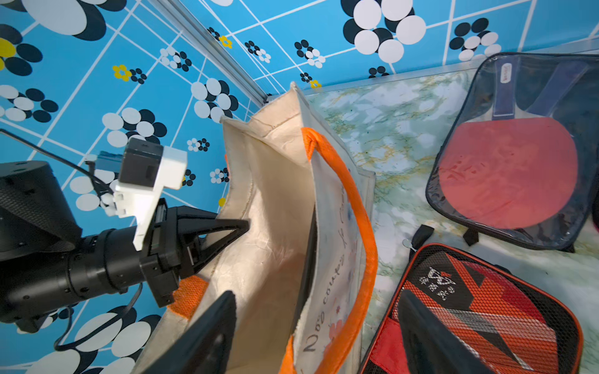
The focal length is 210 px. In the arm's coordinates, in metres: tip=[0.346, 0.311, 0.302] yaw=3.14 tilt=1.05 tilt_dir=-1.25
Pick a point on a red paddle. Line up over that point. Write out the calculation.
Red paddle: pixel (509, 168)
Where the gripper would land: (404, 305)
Error right in the picture ~ 0.176 m
Error up in the picture ~ 0.161 m
Picture right, in the arm's axes = (cos(yaw), sin(yaw)) = (cos(3.14), sin(3.14)) = (-1.000, 0.002)
Picture up, in the arm's axes = (-sin(yaw), cos(yaw)) = (-0.002, -1.000)
Move = error right * picture right + error up * picture up = 0.176 * (-1.000, 0.002) + 0.161 * (-0.002, -1.000) = (-0.176, -0.161) m
Goal = tip + move = (0.346, 0.311) + (-0.176, -0.161) = (0.170, 0.150) m
Length of the move = sqrt((-0.176)**2 + (-0.161)**2) = 0.239 m
Already lined up (within 0.02 m)? 0.239 >= 0.02, so no
